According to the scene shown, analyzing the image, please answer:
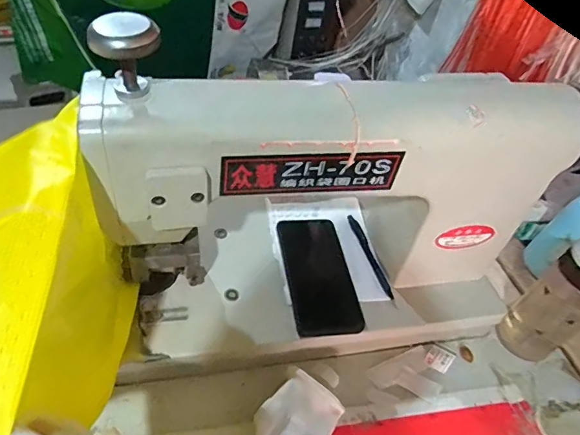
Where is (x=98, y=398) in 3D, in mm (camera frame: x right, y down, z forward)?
(-161, 152, 354)

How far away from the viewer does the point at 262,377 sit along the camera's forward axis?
1.662ft

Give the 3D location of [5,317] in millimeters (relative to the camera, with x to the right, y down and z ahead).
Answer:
(-171, 60, 248)

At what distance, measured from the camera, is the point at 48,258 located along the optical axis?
0.887ft

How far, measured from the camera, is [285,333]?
1.607 feet

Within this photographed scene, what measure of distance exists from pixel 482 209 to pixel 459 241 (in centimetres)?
4.6

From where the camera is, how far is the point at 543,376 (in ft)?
1.889

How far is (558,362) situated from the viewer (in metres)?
0.594

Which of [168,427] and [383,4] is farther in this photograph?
[383,4]

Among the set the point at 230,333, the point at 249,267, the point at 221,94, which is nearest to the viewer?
the point at 221,94

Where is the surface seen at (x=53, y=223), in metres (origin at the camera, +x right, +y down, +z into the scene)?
(-0.159, 0.004, 0.281)

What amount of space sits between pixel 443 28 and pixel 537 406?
3.991ft

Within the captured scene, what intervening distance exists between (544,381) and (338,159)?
40.8 cm

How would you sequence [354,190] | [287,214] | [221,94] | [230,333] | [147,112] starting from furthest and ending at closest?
[287,214]
[230,333]
[354,190]
[221,94]
[147,112]

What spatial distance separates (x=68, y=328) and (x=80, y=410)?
0.086 metres

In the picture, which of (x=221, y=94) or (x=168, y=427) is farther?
(x=168, y=427)

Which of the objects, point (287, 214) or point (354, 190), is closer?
point (354, 190)

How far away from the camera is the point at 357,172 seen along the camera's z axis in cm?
41.1

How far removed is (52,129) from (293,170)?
20.1 cm

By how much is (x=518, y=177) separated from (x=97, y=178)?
1.374 feet

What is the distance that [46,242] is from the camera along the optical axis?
27.4 centimetres

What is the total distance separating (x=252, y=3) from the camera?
165.0 cm

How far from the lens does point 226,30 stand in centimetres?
170.3
